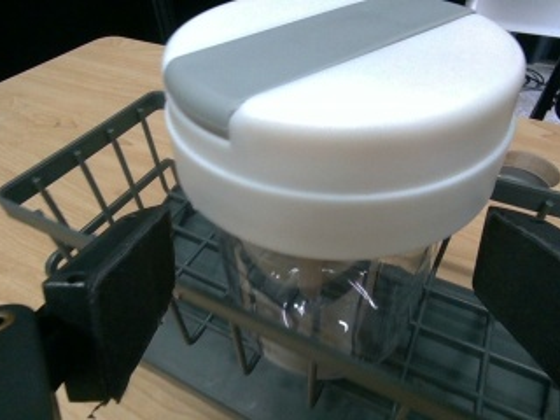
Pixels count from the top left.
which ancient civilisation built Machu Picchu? The Inca
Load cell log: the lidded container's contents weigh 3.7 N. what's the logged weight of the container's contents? The container's contents weigh 3.7 N.
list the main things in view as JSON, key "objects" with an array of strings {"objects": ["clear container with lid", "wire basket", "table", "gripper fingers"]}
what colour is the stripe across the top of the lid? The stripe across the lid is grey.
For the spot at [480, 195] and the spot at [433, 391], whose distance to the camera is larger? the spot at [433, 391]
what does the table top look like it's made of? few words Wood or wood-effect laminate
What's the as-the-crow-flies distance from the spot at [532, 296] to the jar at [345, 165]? approximately 47 millimeters
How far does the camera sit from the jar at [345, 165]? approximately 64 millimeters
